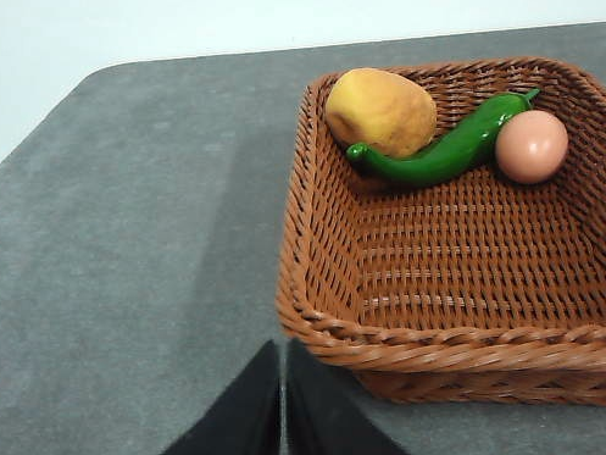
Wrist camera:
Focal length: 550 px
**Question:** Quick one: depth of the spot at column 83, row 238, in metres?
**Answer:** That's 0.378 m.

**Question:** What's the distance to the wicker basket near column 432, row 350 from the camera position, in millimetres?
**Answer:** Roughly 196 mm.

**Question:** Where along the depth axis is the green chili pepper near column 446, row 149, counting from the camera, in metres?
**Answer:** Approximately 0.371 m.

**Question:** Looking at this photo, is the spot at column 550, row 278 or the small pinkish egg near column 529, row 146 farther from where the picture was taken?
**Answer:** The small pinkish egg near column 529, row 146 is deeper.

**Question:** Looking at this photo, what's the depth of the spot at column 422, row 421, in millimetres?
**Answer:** Estimated at 242 mm.

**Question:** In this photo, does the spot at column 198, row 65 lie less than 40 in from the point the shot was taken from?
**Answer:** yes

